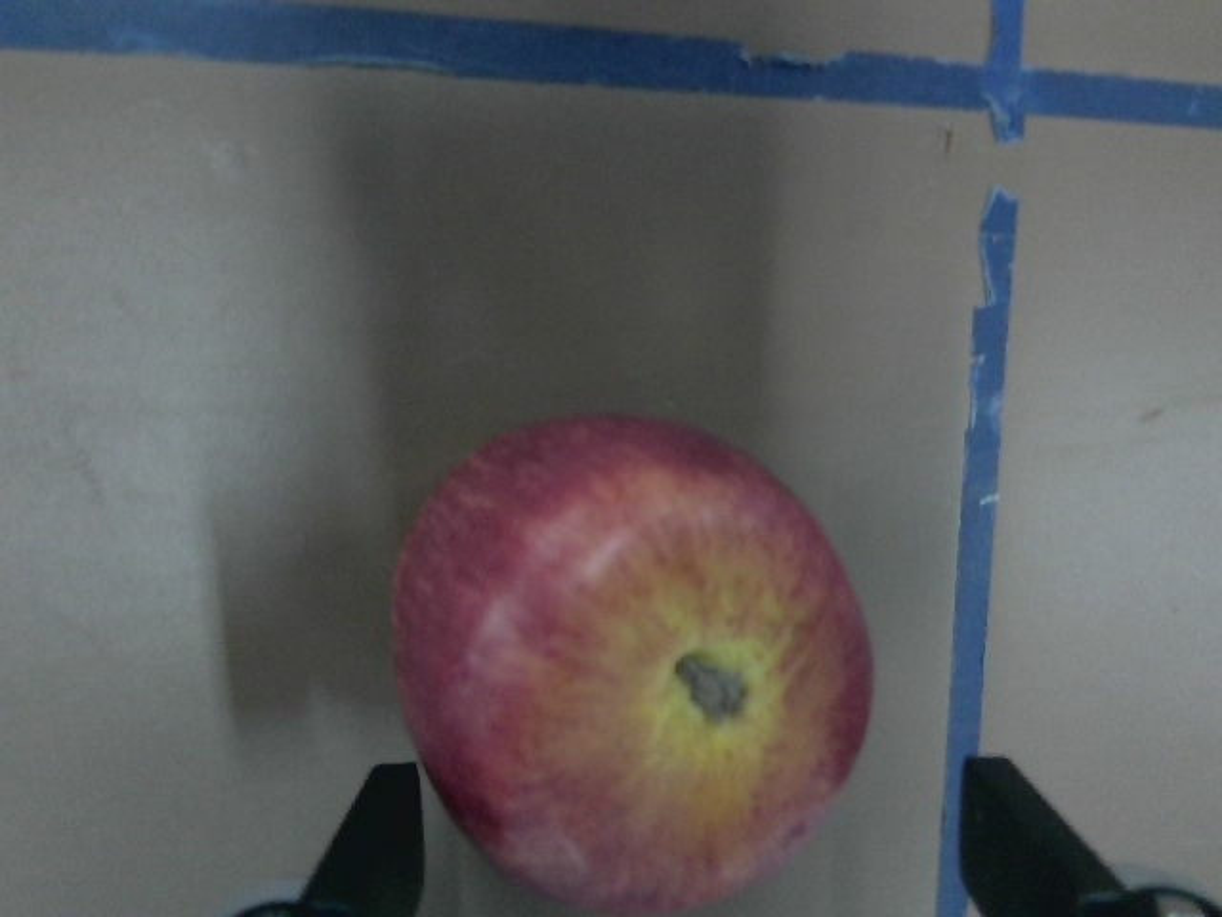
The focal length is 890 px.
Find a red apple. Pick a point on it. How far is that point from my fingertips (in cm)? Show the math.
Where the fingertips would meet: at (684, 779), depth ≈ 16.0 cm
Red apple: at (631, 660), depth ≈ 11.7 cm
Forward = object depth − fingertip depth = 11.7 − 16.0 = -4.3 cm
Right of the fingertips ≈ -1.0 cm
Down from the fingertips ≈ -3.1 cm
Distance = √(forward² + right² + down²) = √((-4.3)² + (-1.0)² + (-3.1)²) = 5.4 cm
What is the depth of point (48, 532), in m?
0.15
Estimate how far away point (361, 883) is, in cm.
11.4
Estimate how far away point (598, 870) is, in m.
0.12
